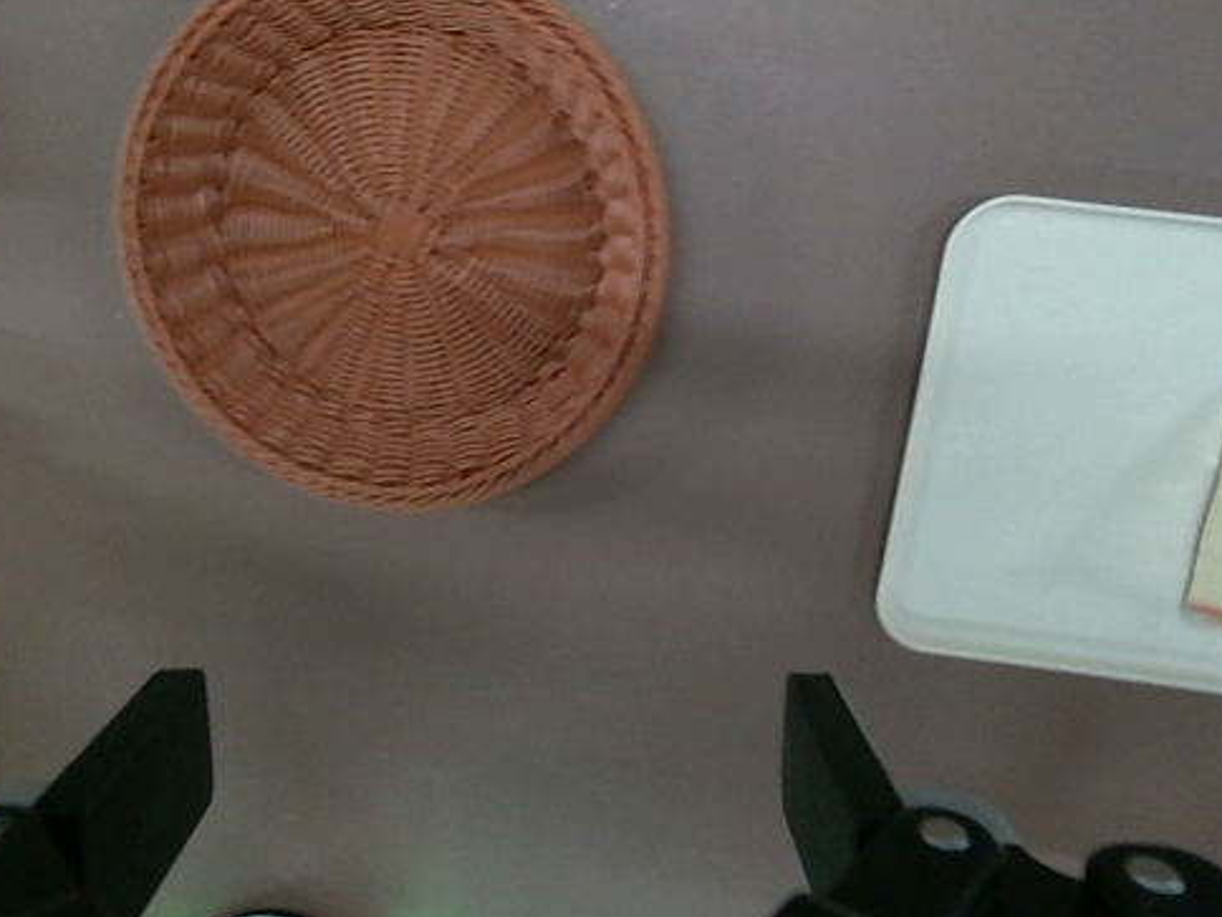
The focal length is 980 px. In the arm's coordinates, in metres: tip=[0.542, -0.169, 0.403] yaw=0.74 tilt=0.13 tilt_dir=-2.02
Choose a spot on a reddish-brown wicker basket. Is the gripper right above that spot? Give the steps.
Reddish-brown wicker basket: pixel (395, 221)
Going straight down, the gripper lands at: (633, 328)
Gap right in the picture ≈ -0.133 m
Gap up in the picture ≈ 0.053 m
Picture right, in the arm's axes = (cos(yaw), sin(yaw)) = (cos(0.74), sin(0.74)) = (0.738, 0.674)
Picture up, in the arm's axes = (-sin(yaw), cos(yaw)) = (-0.674, 0.738)
Move = gap right × picture right + gap up × picture up = -0.133 × (0.738, 0.674) + 0.053 × (-0.674, 0.738) = (-0.134, -0.051) m
Goal = tip + move = (0.542, -0.169) + (-0.134, -0.051) = (0.408, -0.220) m
Distance to move = √((-0.134)² + (-0.051)²) = 0.143 m
Lined up (within 0.02 m)? 0.143 ≥ 0.02, so no
